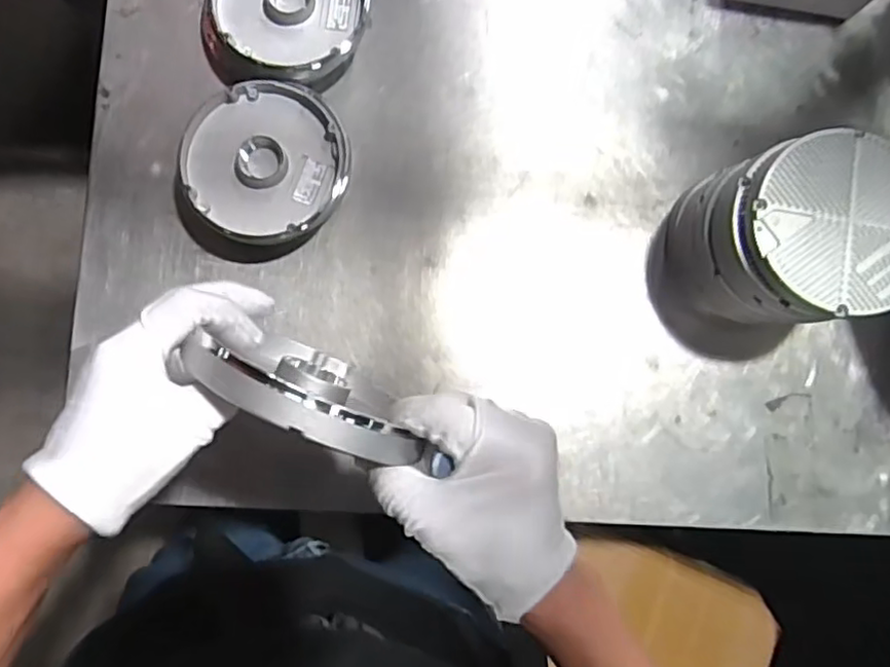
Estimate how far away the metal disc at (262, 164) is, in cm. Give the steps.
Opposite edges: (176, 164), (350, 164)
Real span ≈ 15.6 cm
Apparent span = 350 − 176 = 174 px
Focal length ≈ 670 px
Distance = focal length × real span ÷ apparent span = 670 × 15.6 ÷ 174 = 60.1 cm
